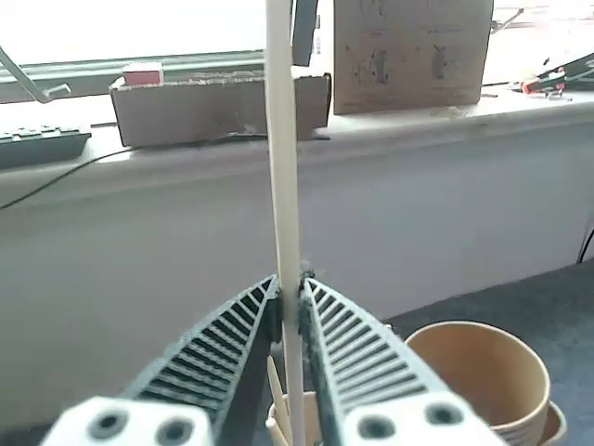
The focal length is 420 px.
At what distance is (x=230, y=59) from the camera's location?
0.66 m

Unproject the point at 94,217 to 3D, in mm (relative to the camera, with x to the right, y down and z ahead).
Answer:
(-182, -3, 377)

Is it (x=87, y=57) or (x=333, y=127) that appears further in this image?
(x=87, y=57)

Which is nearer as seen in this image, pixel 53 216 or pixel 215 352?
pixel 215 352

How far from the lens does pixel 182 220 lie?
0.41m

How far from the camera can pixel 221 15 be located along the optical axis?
2.054 feet

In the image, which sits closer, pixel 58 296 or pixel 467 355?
pixel 467 355

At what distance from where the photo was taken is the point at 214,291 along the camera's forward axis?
0.45 metres

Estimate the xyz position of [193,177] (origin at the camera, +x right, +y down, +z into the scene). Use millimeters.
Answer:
(-92, -39, 371)

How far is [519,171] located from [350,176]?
0.24m

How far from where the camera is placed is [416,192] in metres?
0.49

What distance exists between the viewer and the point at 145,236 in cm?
40.2

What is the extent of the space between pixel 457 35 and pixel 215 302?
0.39m

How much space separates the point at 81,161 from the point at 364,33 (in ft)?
0.95

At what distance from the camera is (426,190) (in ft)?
1.64

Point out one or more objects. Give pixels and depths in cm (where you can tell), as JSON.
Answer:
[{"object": "paper cups", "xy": [475, 374], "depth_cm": 25.6}, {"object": "chopstick", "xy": [280, 139]}]

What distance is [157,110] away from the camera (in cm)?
32.9

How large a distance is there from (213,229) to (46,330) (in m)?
0.18
